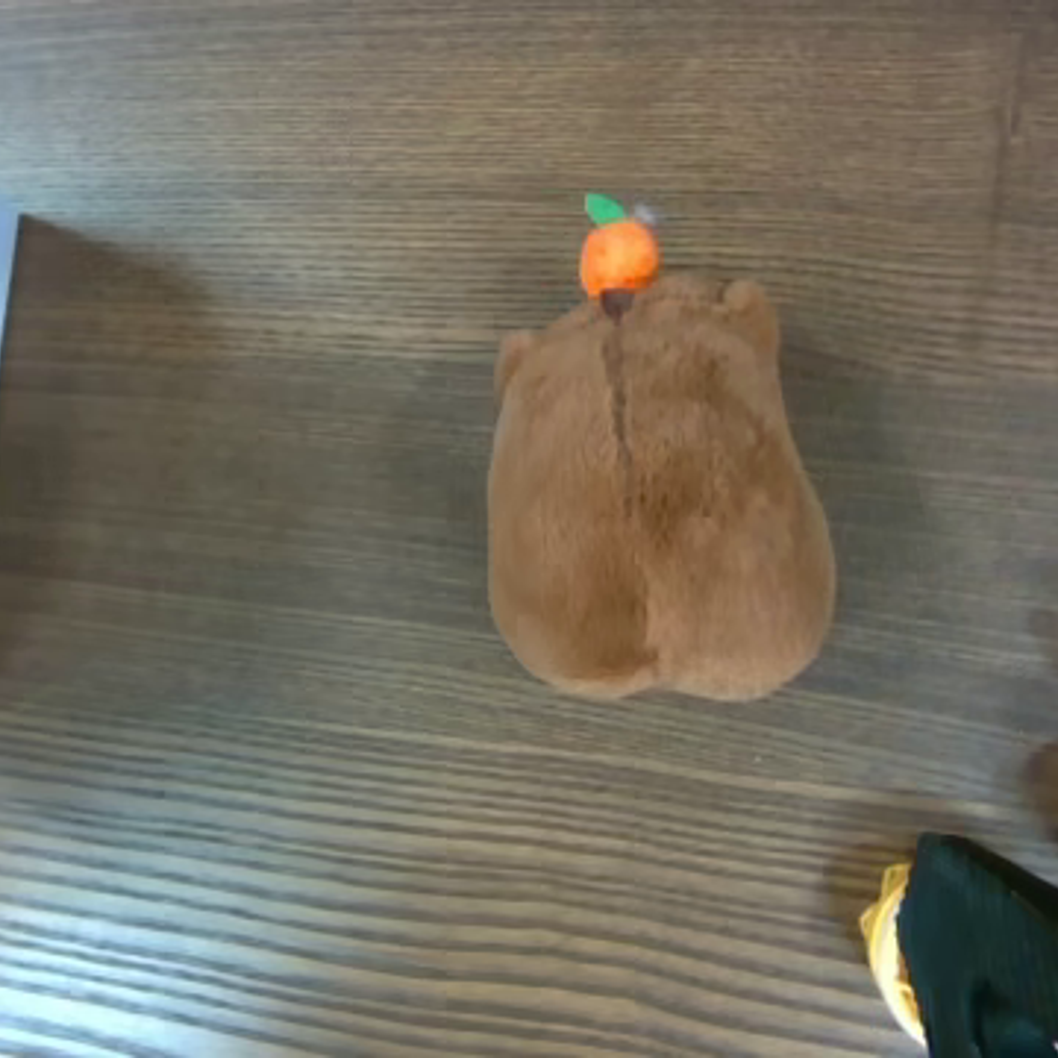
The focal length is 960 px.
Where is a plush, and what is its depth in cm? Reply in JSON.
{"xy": [659, 542], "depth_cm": 20.5}
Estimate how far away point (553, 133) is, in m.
0.302
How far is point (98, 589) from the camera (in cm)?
32.5
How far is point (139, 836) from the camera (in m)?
0.318
